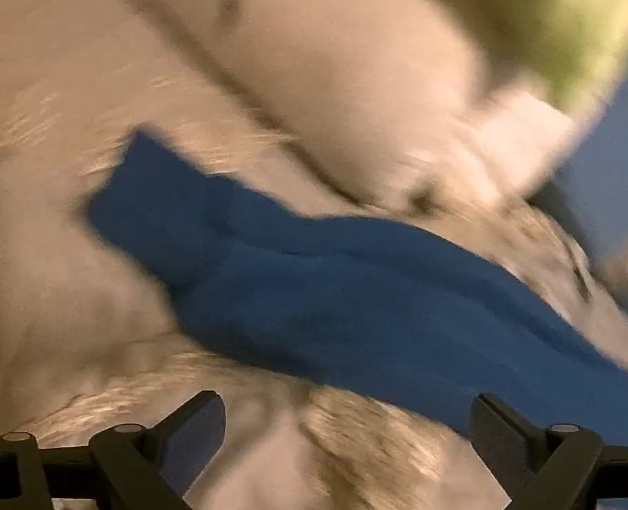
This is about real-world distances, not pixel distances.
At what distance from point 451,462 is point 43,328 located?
0.21m

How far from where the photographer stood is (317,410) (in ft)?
0.75

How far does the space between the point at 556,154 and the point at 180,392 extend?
455mm

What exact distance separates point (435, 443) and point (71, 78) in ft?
1.02

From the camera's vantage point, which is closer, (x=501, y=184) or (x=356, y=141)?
(x=356, y=141)

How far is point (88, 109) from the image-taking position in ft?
0.94

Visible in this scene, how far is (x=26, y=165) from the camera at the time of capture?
237 millimetres

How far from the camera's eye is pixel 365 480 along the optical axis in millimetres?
206

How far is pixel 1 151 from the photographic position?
0.757ft

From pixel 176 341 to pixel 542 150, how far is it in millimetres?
397

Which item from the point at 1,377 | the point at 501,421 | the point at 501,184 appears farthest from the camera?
the point at 501,184

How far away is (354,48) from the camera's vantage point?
0.30m

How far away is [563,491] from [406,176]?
0.908 feet

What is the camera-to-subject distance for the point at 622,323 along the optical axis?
54.9 cm

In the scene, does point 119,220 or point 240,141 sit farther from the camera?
point 240,141

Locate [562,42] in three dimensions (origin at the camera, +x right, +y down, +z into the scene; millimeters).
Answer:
(130, -116, 233)

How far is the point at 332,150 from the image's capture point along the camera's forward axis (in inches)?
12.85

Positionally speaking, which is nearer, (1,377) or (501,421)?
(501,421)

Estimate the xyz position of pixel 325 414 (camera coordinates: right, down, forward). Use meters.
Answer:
(0.005, 0.073, 0.228)

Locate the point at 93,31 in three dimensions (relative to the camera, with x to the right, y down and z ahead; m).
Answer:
(-0.172, -0.174, 0.345)

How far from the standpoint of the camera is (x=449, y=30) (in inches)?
11.00

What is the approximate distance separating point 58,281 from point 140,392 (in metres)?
0.07

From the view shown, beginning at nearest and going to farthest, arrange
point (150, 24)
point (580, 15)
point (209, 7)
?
1. point (580, 15)
2. point (209, 7)
3. point (150, 24)
